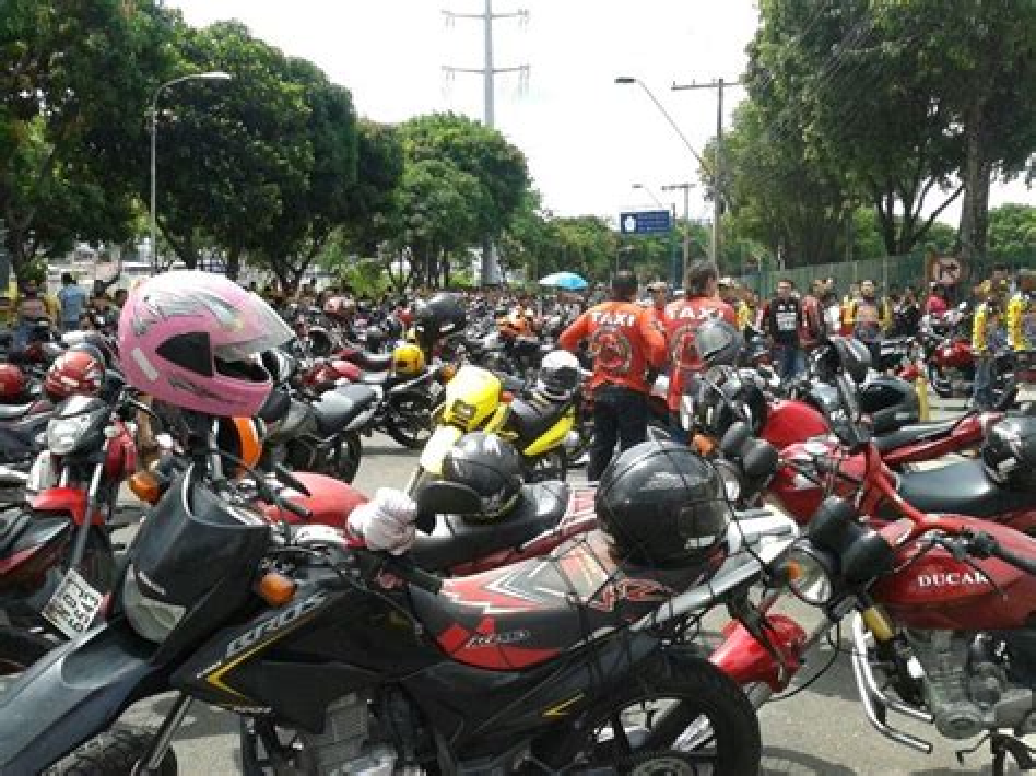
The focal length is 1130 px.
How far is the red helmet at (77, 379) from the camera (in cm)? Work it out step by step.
Opposite edges: (45, 376), (104, 376)
True span ≈ 28.8 cm
Apparent span = 104 − 45 = 59 px
Depth = focal length × true span / apparent span = 1130 × 28.8 / 59 = 551.6 cm
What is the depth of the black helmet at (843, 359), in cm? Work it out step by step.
Opposite edges: (815, 365), (872, 365)
True span ≈ 21.2 cm
Apparent span = 872 − 815 = 57 px
Depth = focal length × true span / apparent span = 1130 × 21.2 / 57 = 420.3 cm
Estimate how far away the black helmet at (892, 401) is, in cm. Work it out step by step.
Opposite edges: (859, 402), (919, 402)
True span ≈ 29.7 cm
Apparent span = 919 − 859 = 60 px
Depth = focal length × true span / apparent span = 1130 × 29.7 / 60 = 559.4 cm
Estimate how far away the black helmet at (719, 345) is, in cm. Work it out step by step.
Opposite edges: (694, 342), (744, 342)
True span ≈ 23.8 cm
Apparent span = 744 − 694 = 50 px
Depth = focal length × true span / apparent span = 1130 × 23.8 / 50 = 537.9 cm
